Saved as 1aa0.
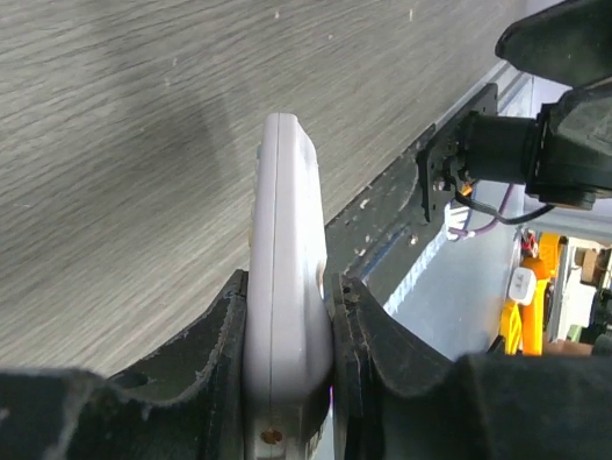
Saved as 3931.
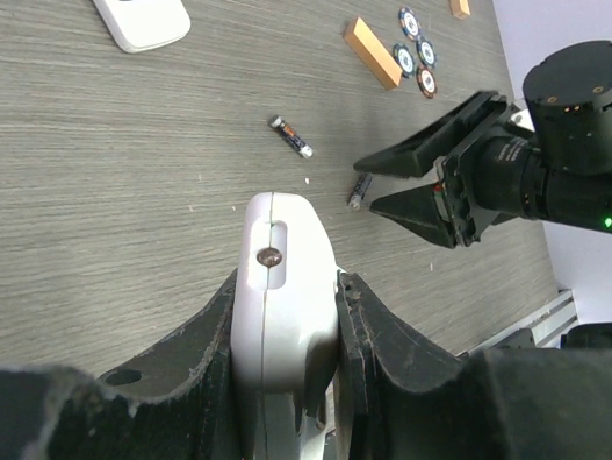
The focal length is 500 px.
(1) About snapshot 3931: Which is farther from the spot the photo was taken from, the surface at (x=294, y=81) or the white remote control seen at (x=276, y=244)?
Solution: The surface at (x=294, y=81)
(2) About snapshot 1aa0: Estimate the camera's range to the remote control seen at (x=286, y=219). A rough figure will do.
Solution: 14 centimetres
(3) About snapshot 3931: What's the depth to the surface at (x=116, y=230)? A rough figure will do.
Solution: 28 centimetres
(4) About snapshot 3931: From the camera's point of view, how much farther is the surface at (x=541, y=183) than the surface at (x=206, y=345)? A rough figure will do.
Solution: 24 centimetres
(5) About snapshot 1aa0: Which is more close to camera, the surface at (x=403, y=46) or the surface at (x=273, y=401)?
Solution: The surface at (x=273, y=401)
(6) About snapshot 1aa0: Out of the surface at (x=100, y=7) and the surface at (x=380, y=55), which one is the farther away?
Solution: The surface at (x=380, y=55)
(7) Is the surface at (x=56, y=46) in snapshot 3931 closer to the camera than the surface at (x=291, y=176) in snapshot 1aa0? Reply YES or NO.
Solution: NO
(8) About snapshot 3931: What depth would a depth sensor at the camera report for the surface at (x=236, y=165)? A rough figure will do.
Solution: 35 centimetres
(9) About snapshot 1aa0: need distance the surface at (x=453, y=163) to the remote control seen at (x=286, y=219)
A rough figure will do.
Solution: 35 centimetres
